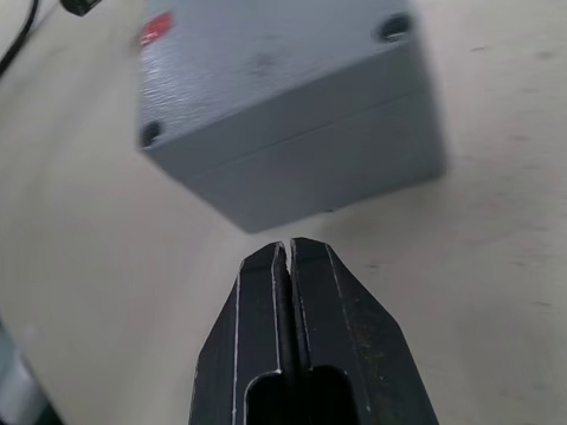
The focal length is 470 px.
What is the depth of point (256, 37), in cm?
10.5
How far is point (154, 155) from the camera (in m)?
0.105
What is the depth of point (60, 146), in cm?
21.3
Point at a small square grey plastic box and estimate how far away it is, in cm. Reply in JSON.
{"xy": [289, 108], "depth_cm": 10.0}
